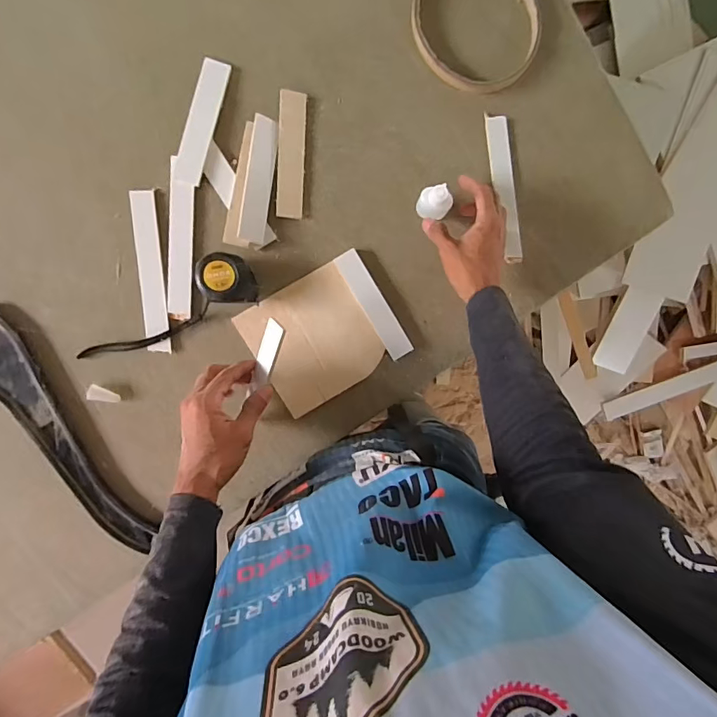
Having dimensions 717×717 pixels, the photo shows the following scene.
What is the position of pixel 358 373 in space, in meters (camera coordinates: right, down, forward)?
(0.003, 0.022, 0.589)

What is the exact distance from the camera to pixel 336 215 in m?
0.593

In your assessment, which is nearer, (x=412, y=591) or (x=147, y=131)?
(x=412, y=591)

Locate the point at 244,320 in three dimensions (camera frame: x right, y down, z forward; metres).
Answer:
(-0.138, -0.044, 0.581)

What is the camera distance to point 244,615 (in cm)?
34.4

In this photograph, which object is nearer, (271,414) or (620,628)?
(620,628)

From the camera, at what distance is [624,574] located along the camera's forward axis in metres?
0.274

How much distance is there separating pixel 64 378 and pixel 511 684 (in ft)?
1.898

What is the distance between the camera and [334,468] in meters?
0.498

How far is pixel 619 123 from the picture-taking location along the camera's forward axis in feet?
1.969

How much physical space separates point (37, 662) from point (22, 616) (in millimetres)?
56

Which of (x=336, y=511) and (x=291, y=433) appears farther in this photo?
(x=291, y=433)

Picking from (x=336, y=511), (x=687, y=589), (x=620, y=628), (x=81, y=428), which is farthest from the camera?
(x=81, y=428)

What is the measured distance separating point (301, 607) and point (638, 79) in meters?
1.229

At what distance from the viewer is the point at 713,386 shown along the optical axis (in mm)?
1229

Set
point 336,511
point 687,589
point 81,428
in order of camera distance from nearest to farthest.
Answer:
point 687,589 < point 336,511 < point 81,428

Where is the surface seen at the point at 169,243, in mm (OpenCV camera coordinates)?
(-224, -136, 582)

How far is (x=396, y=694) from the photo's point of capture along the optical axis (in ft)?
0.707

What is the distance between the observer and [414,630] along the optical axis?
26.1 centimetres

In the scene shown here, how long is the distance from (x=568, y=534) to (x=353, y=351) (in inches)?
13.39

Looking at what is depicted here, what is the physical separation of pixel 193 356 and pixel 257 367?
9.8cm

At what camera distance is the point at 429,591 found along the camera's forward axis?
30.9 centimetres

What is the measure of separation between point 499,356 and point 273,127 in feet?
1.270
